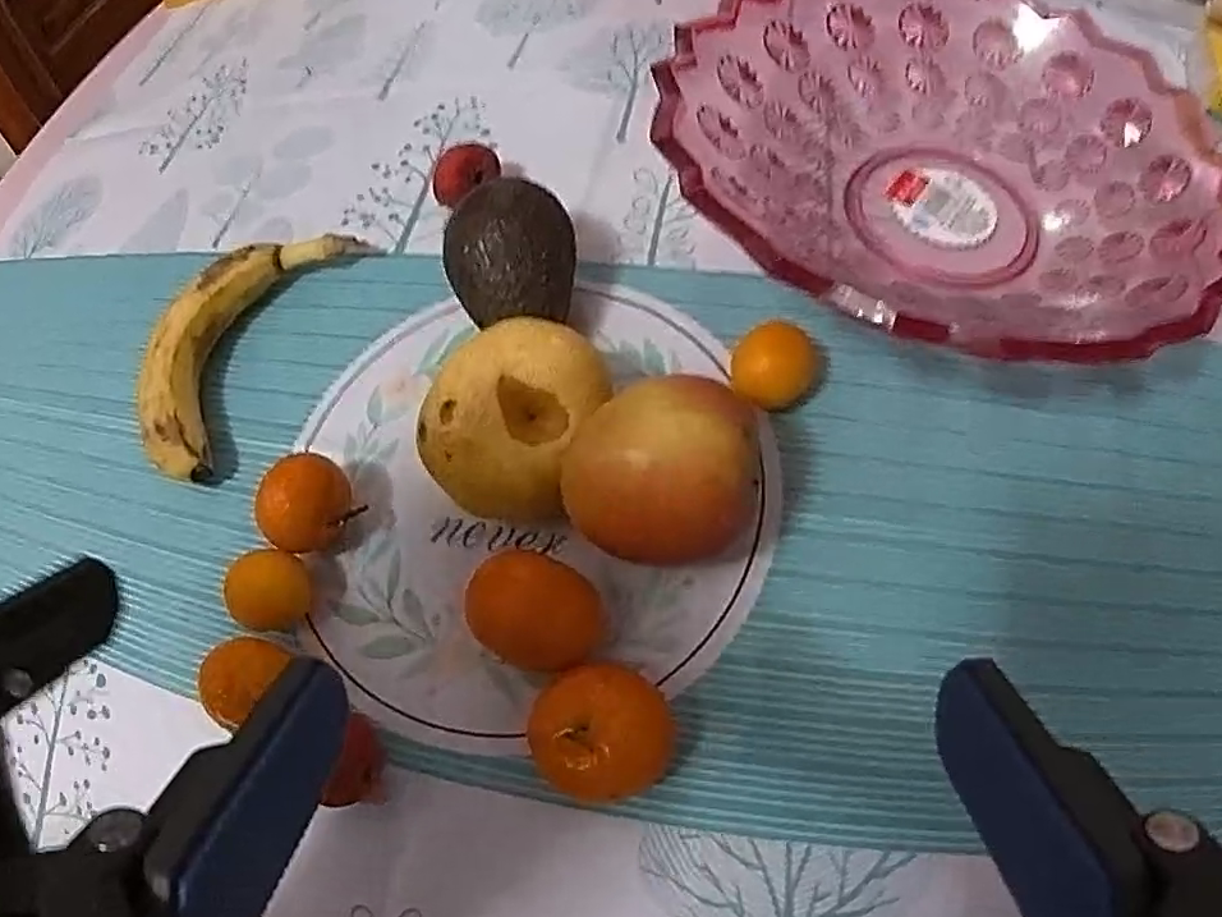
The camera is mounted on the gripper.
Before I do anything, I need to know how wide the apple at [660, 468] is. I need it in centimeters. I'd estimate 6.1 cm.
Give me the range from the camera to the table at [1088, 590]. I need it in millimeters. About 258 mm.
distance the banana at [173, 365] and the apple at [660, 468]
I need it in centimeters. approx 24.4 cm
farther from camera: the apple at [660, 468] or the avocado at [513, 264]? Farther: the avocado
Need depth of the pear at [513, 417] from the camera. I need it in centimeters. About 26.0 cm.
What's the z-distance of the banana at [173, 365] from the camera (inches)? Close to 12.4 in.
